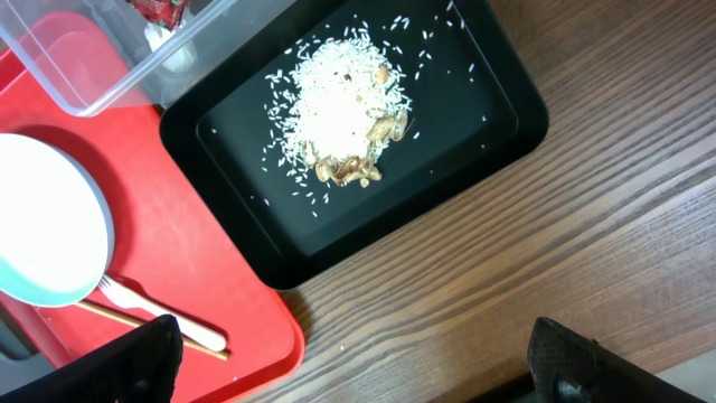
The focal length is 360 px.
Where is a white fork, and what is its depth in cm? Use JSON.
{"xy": [125, 298], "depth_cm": 39.0}
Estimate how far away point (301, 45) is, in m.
0.306
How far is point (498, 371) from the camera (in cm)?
35.7
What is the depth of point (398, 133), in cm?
30.9
